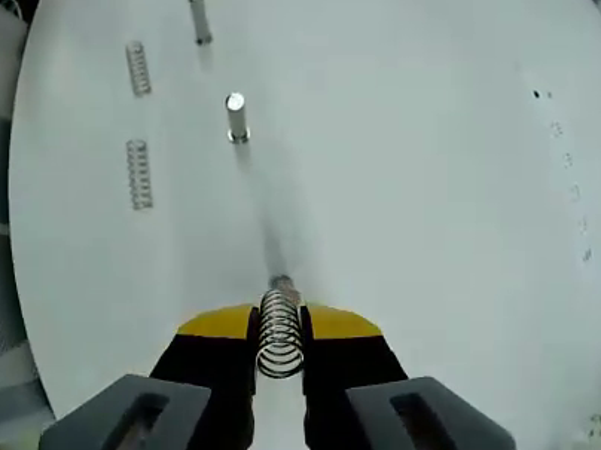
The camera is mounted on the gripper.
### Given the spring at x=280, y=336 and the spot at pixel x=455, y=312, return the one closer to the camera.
the spring at x=280, y=336

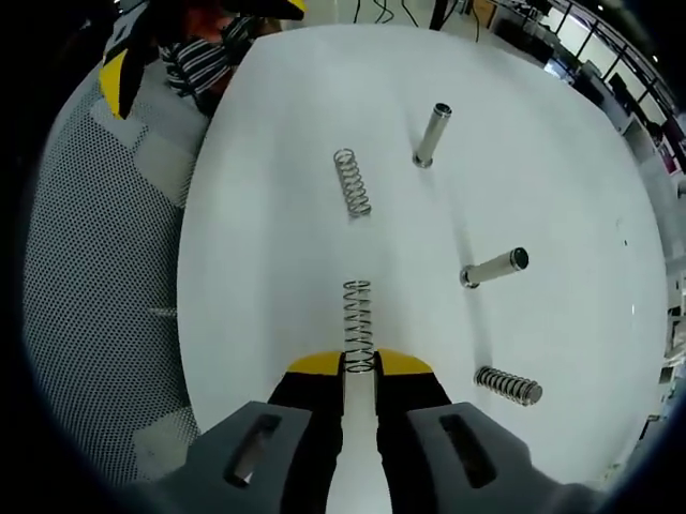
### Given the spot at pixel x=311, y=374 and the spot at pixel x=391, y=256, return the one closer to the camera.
the spot at pixel x=311, y=374

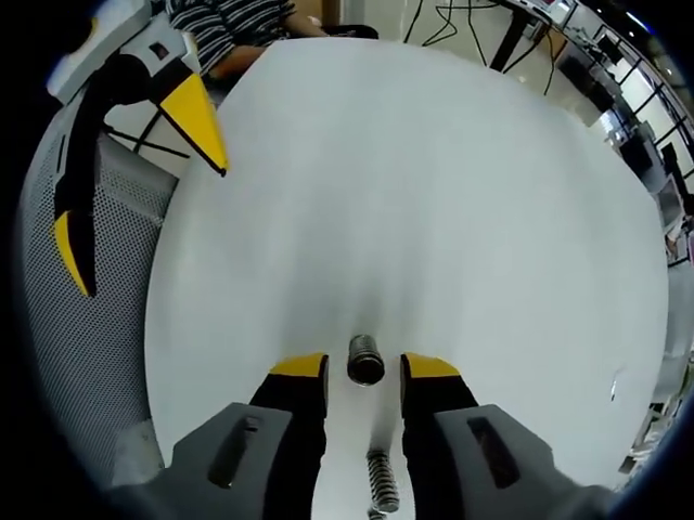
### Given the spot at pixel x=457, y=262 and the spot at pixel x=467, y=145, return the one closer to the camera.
the spot at pixel x=457, y=262

